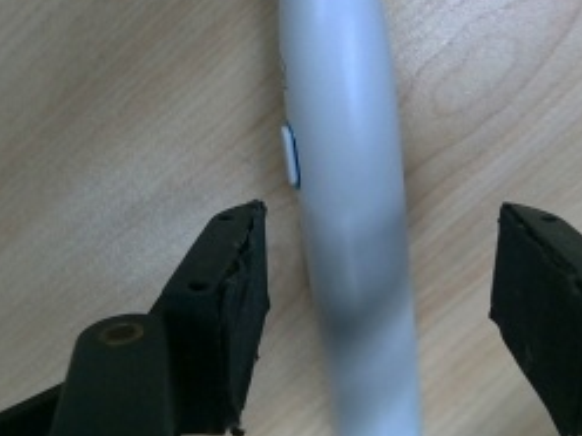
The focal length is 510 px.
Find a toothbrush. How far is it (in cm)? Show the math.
Pixel: (341, 127)
Endpoints: (301, 213), (404, 203)
Apparent size = sqrt((404 - 301)^2 + (213 - 203)^2) = 103 px
Actual size ≈ 2.3 cm
Distance = focal length * actual size / apparent size = 510 * 2.3 / 103 = 11.4 cm
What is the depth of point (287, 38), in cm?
10.3
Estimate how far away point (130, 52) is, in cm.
11.5
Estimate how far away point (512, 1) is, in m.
0.12
